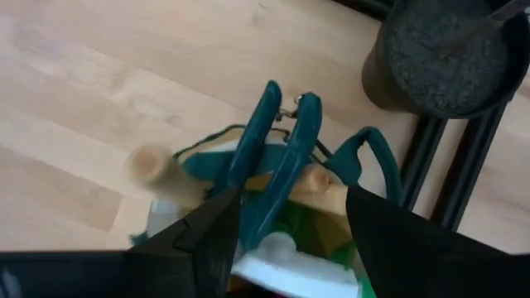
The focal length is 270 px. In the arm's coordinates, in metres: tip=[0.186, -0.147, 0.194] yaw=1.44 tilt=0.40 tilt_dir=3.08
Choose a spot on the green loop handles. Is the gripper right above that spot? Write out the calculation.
Green loop handles: pixel (291, 165)
Spot straight below the gripper: (287, 185)
Offset right in the picture ≈ 0.004 m
Offset up in the picture ≈ 0.012 m
Picture right, in the arm's axes = (cos(yaw), sin(yaw)) = (cos(1.44), sin(1.44)) = (0.130, 0.991)
Picture up, in the arm's axes = (-sin(yaw), cos(yaw)) = (-0.991, 0.130)
Move = offset right · picture right + offset up · picture up = 0.004 · (0.130, 0.991) + 0.012 · (-0.991, 0.130) = (-0.011, 0.006) m
Target = tip + move = (0.186, -0.147) + (-0.011, 0.006) = (0.175, -0.141) m
Distance to move = √((-0.011)² + 0.006²) = 0.013 m
Lined up (within 0.02 m)? 0.013 < 0.02, so yes
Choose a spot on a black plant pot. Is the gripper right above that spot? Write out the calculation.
Black plant pot: pixel (444, 57)
Spot straight below the gripper: (287, 185)
Offset right in the picture ≈ 0.134 m
Offset up in the picture ≈ 0.101 m
Picture right, in the arm's axes = (cos(yaw), sin(yaw)) = (cos(1.44), sin(1.44)) = (0.130, 0.991)
Picture up, in the arm's axes = (-sin(yaw), cos(yaw)) = (-0.991, 0.130)
Move = offset right · picture right + offset up · picture up = 0.134 · (0.130, 0.991) + 0.101 · (-0.991, 0.130) = (-0.083, 0.146) m
Target = tip + move = (0.186, -0.147) + (-0.083, 0.146) = (0.103, -0.001) m
Distance to move = √((-0.083)² + 0.146²) = 0.168 m
Lined up (within 0.02 m)? 0.168 ≥ 0.02, so no
